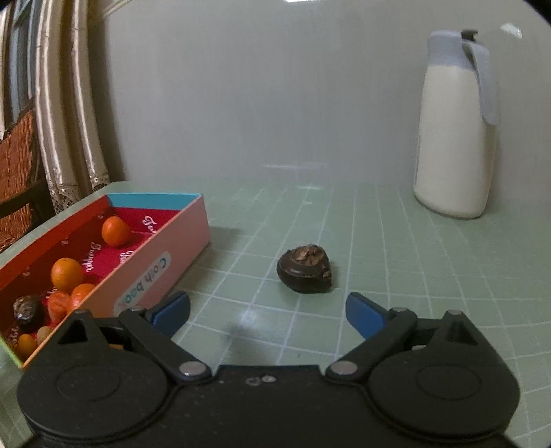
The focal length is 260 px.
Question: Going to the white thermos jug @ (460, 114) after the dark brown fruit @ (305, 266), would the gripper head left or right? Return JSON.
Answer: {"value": "right"}

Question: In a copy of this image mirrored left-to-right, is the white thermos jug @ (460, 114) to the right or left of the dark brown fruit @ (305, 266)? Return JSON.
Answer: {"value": "left"}

